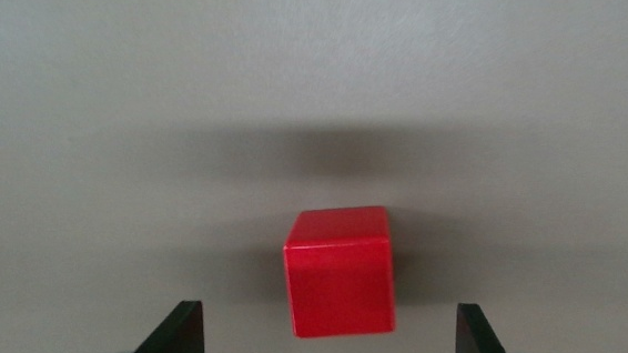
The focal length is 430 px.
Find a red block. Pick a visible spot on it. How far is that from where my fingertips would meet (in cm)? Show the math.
Where the fingertips would meet: pixel (331, 313), depth ≈ 16.4 cm
Red block: pixel (336, 250), depth ≈ 19.9 cm
Forward = object depth - fingertip depth = 19.9 - 16.4 = 3.5 cm
Right of the fingertips ≈ 0.0 cm
Down from the fingertips ≈ -1.6 cm
Distance = √(forward² + right² + down²) = √(3.5² + 0.0² + (-1.6)²) = 3.8 cm
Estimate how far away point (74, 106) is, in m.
0.236
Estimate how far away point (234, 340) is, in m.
0.259
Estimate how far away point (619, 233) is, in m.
0.246
